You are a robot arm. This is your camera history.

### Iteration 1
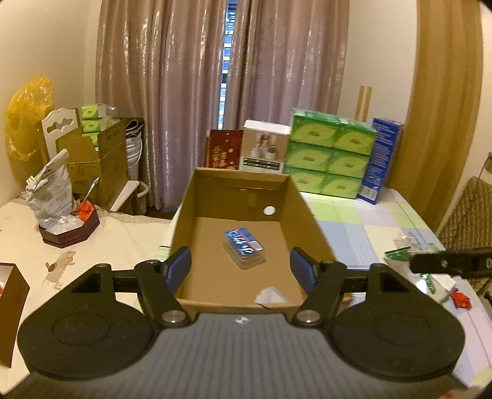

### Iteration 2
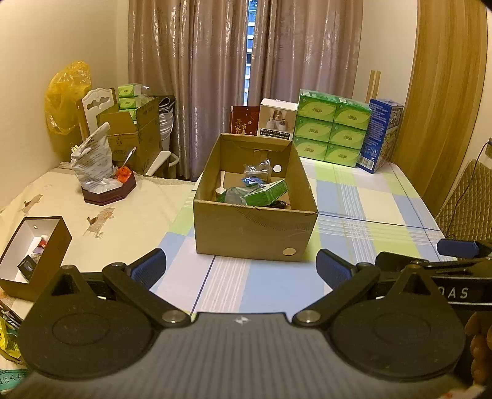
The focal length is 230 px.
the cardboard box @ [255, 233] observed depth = 389 millimeters
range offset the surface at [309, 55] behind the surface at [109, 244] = 613 millimeters
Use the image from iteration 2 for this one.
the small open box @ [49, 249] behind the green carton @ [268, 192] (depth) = 105 millimeters
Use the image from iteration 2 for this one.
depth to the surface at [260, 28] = 1267 millimeters
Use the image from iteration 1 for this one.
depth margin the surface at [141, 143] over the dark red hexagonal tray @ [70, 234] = 703 millimeters
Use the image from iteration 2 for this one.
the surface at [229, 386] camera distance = 36 millimeters
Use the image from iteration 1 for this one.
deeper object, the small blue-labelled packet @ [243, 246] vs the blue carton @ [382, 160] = the blue carton
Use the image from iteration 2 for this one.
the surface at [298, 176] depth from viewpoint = 515 millimeters
